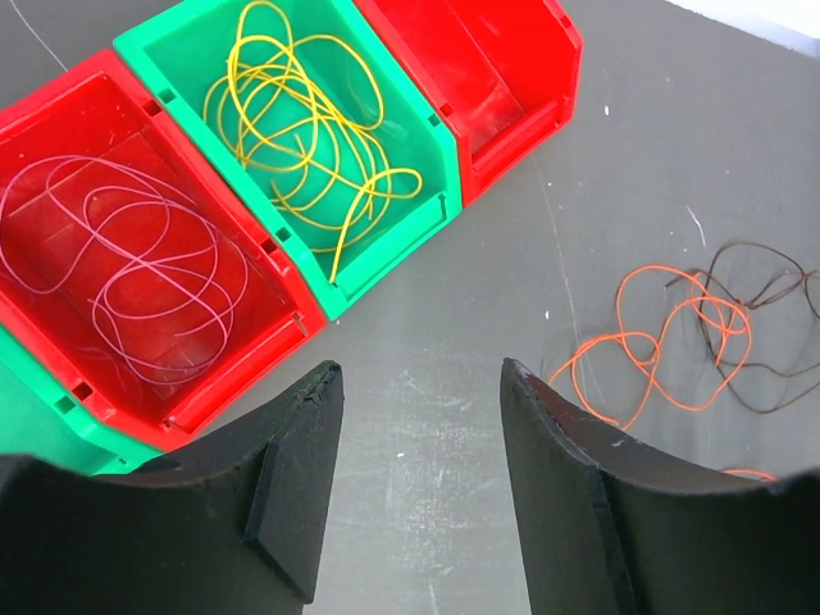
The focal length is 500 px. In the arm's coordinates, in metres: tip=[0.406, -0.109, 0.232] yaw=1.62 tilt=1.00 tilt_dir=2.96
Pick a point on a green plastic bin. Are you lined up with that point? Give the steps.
Green plastic bin: at (177, 50)
Where the gripper would land if lowered straight down: (322, 361)
Gap right in the image ≈ -0.091 m
Gap up in the image ≈ 0.170 m
Image right, in the arm's axes = (cos(yaw), sin(yaw)) = (cos(1.62), sin(1.62)) = (-0.049, 0.999)
Image up, in the arm's axes = (-sin(yaw), cos(yaw)) = (-0.999, -0.049)
Move = gap right * image right + gap up * image up = -0.091 * (-0.049, 0.999) + 0.170 * (-0.999, -0.049) = (-0.165, -0.099) m
New position = tip + move = (0.406, -0.109) + (-0.165, -0.099) = (0.241, -0.208) m
Distance to move = sqrt((-0.165)^2 + (-0.099)^2) = 0.192 m
Lined up (within 0.02 m)? 0.192 >= 0.02, so no
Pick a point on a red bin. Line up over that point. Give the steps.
Red bin: at (496, 64)
Where the gripper would land if lowered straight down: (322, 361)
Gap right in the image ≈ 0.130 m
Gap up in the image ≈ 0.231 m
Image right, in the arm's axes = (cos(yaw), sin(yaw)) = (cos(1.62), sin(1.62)) = (-0.049, 0.999)
Image up, in the arm's axes = (-sin(yaw), cos(yaw)) = (-0.999, -0.049)
Move = gap right * image right + gap up * image up = 0.130 * (-0.049, 0.999) + 0.231 * (-0.999, -0.049) = (-0.237, 0.119) m
New position = tip + move = (0.406, -0.109) + (-0.237, 0.119) = (0.169, 0.010) m
Distance to move = sqrt((-0.237)^2 + 0.119^2) = 0.265 m
Lined up already (within 0.02 m)? 0.265 >= 0.02, so no
